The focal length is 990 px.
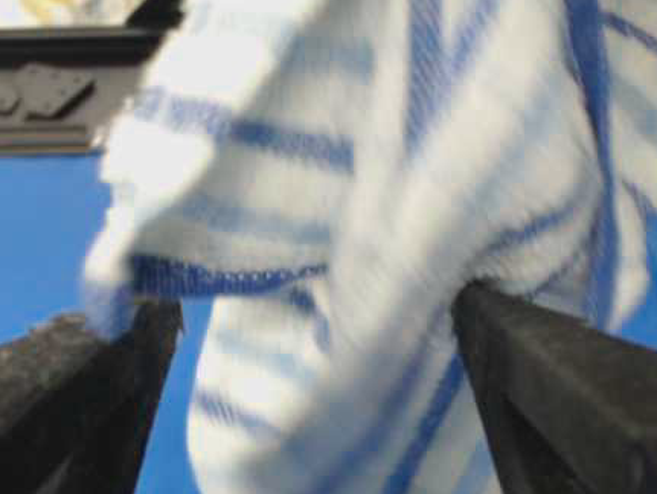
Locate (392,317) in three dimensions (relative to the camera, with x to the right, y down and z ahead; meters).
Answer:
(0.010, 0.011, 0.147)

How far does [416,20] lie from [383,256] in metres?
0.033

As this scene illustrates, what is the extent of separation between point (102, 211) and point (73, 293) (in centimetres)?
7.5

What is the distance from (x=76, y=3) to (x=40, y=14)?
0.464 ft

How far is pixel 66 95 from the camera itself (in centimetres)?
72.0

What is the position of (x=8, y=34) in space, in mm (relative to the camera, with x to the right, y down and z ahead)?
(-252, -168, 784)

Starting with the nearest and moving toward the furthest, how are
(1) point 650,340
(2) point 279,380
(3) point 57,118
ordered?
(2) point 279,380, (1) point 650,340, (3) point 57,118

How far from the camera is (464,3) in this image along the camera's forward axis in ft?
0.435

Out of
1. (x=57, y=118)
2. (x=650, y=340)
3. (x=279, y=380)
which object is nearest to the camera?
(x=279, y=380)

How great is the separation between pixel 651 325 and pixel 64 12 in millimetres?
2425

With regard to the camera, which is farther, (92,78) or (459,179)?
(92,78)

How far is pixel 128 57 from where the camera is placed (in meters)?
0.773

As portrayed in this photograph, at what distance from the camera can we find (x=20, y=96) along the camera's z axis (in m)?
0.725

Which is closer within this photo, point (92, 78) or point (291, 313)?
point (291, 313)

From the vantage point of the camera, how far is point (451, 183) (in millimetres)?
136

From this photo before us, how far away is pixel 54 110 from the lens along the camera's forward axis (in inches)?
27.72

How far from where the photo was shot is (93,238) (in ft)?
1.883

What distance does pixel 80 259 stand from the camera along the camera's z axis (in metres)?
0.559

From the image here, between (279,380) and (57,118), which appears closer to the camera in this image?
(279,380)

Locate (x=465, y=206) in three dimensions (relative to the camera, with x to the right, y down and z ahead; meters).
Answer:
(0.019, -0.006, 0.138)

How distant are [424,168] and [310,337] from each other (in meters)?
0.034

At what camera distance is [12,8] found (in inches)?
106.95
